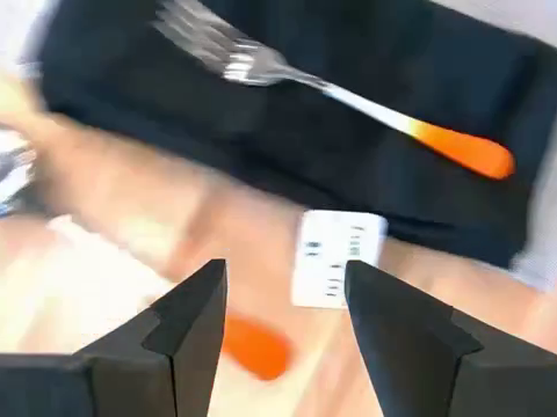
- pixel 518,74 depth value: 200 millimetres.
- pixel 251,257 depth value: 184 millimetres.
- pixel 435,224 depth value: 184 millimetres.
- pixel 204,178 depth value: 184 millimetres.
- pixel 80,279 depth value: 172 millimetres.
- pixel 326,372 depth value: 185 millimetres.
